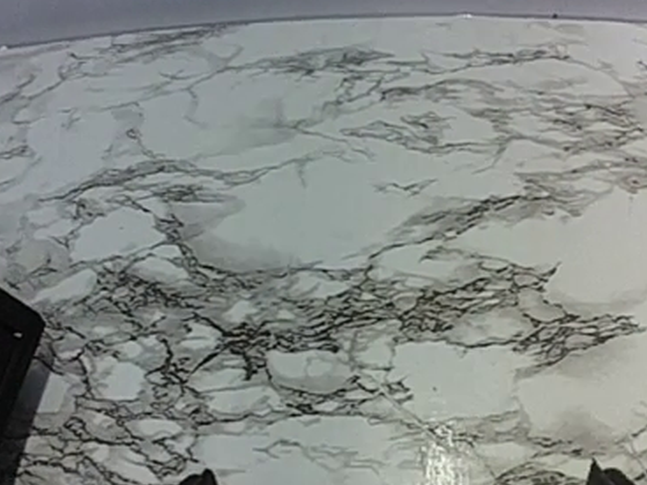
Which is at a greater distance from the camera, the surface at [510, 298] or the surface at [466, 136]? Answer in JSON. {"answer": "surface at [466, 136]"}
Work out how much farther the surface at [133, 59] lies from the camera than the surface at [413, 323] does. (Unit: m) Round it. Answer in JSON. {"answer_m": 0.19}
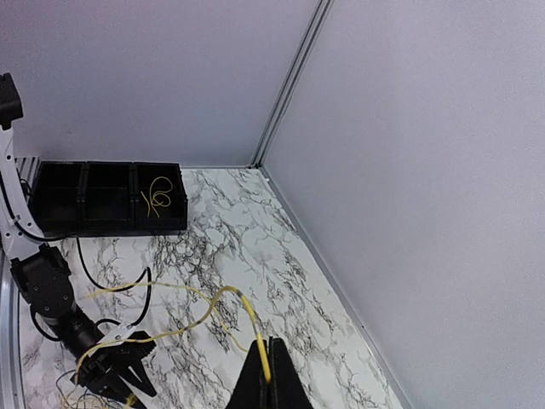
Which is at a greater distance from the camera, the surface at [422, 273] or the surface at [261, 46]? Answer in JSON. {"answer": "surface at [261, 46]"}
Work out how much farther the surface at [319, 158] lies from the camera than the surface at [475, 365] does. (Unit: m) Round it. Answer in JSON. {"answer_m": 0.38}
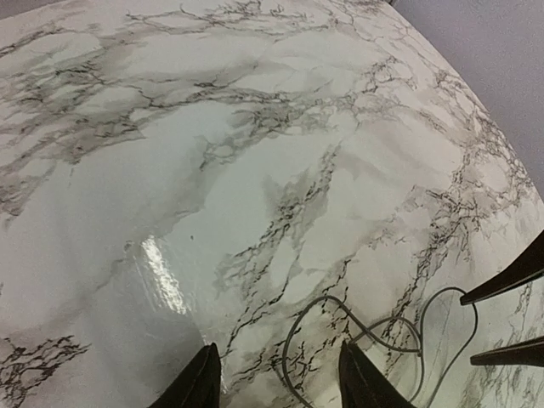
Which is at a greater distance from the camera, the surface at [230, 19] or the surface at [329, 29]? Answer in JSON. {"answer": "surface at [329, 29]"}
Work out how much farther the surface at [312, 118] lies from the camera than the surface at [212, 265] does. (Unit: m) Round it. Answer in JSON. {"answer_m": 0.07}
